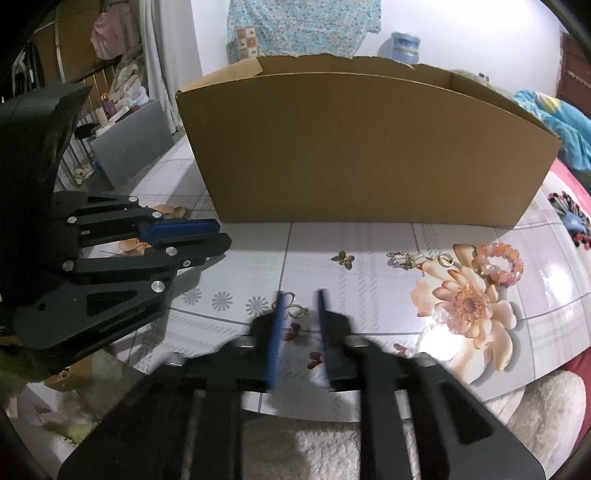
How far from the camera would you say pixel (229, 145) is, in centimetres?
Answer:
~12.5 centimetres.
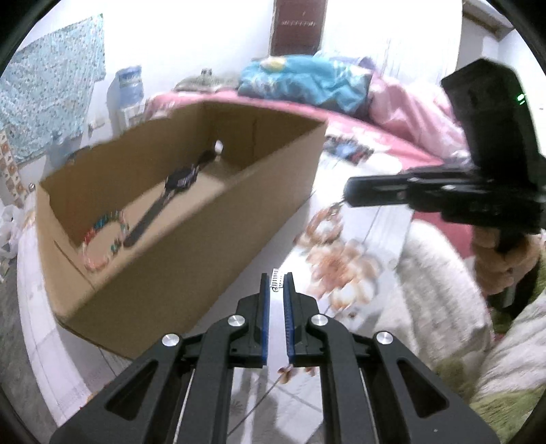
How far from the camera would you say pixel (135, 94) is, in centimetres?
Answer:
~124.1 centimetres.
